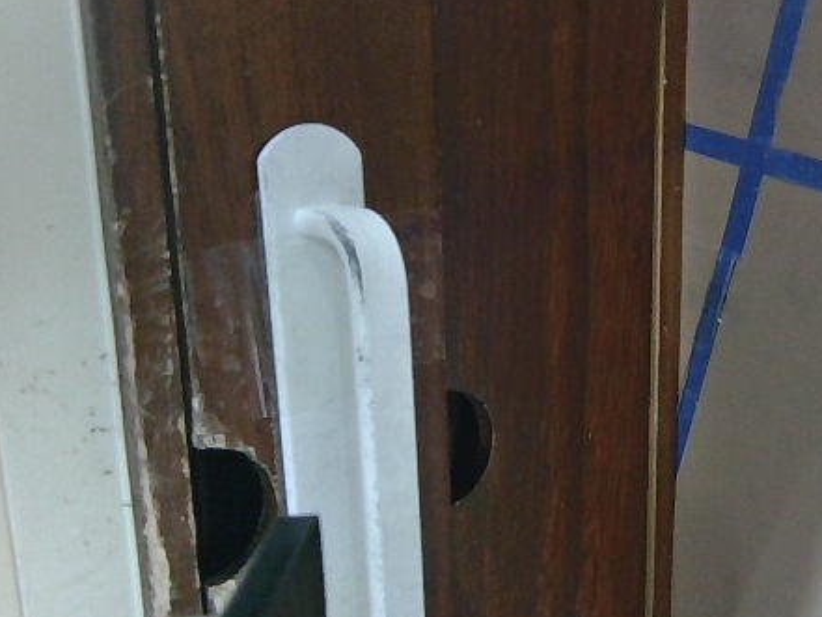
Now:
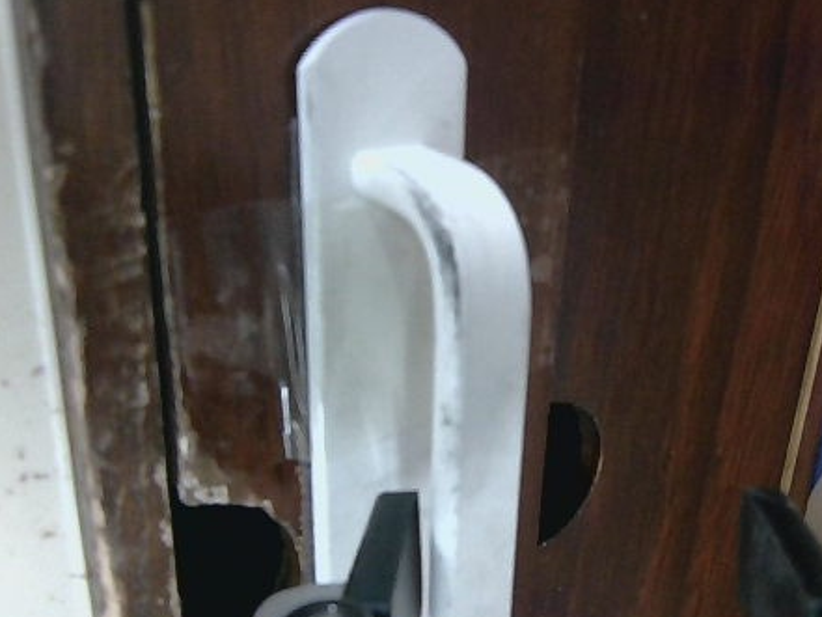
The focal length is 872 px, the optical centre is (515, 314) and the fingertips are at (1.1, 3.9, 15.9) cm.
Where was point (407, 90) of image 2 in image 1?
[324, 170]
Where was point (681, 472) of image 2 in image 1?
[560, 452]
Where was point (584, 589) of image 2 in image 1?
[495, 545]
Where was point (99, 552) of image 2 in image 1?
[142, 479]
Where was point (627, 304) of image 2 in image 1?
[496, 318]
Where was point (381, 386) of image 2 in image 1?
[322, 361]
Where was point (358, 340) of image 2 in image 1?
[305, 330]
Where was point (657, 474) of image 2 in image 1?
[541, 452]
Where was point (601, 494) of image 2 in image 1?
[497, 466]
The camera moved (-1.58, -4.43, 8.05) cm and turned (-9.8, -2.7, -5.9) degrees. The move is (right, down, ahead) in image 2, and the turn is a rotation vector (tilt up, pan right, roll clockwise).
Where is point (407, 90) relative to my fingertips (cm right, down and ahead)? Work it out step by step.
Same point in image 1: (324, 170)
Lens distortion: small
With the camera's turn undone = (324, 170) rotated by (9.8, 2.7, 5.9) degrees = (383, -5)
Parallax in y = -5 - 90 = -95 px
Pixels from centre = -5 - 314 = -319 px
Depth = (focal length × move down - pixels from centre × move ahead) / parallax = (872 × (-4.43) - (-319) × 8.05) / (-95) = (-3862.96 - (-2567.95)) / (-95) = -1295.01 / (-95) = 13.6 cm
Right of the camera = (x - centre x) × depth / focal length = (407 - 515) × 13.6 / 872 = -1.7 cm
Down from the camera = (y - centre y) × depth / focal length = (90 - 314) × 13.6 / 872 = -3.5 cm
From the fingertips = (right, down, depth) - fingertips = (-1.7, -3.5, 13.6) - (1.1, 3.9, 15.9) = (-2.8, -7.4, -2.3) cm
Between the fingers? no
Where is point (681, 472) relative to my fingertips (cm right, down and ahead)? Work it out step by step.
Same point in image 1: (560, 452)
Lens distortion: small
With the camera's turn undone = (560, 452) rotated by (9.8, 2.7, 5.9) degrees = (594, 308)
Parallax in y = 308 - 472 = -164 px
Pixels from centre = 308 - 314 = -6 px
Depth = (focal length × move down - pixels from centre × move ahead) / parallax = (872 × (-4.43) - (-6) × 8.05) / (-164) = (-3862.96 - (-48.3)) / (-164) = -3814.66 / (-164) = 23.3 cm
Right of the camera = (x - centre x) × depth / focal length = (681 - 515) × 23.3 / 872 = 4.4 cm
Down from the camera = (y - centre y) × depth / focal length = (472 - 314) × 23.3 / 872 = 4.2 cm
From the fingertips = (right, down, depth) - fingertips = (4.4, 4.2, 23.3) - (1.1, 3.9, 15.9) = (3.3, 0.3, 7.4) cm
Between the fingers? no
